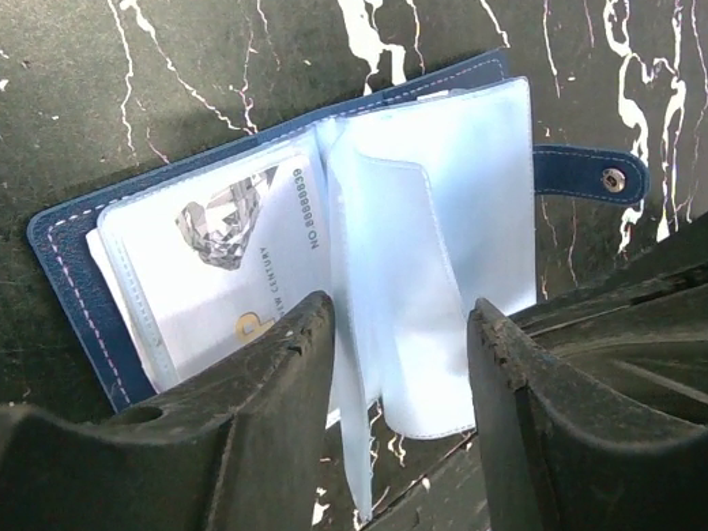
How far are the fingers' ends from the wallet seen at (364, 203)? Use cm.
3.1 centimetres

